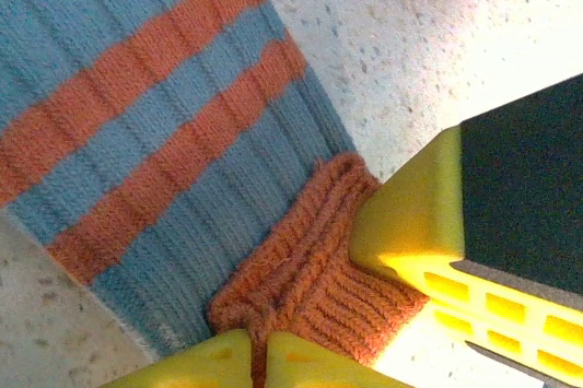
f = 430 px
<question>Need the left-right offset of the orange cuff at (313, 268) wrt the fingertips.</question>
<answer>That's 1.3 cm to the right.</answer>
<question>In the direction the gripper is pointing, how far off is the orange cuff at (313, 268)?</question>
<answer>Roughly 1.7 cm ahead of the tips.</answer>
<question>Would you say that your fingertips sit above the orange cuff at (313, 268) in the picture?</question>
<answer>No.</answer>
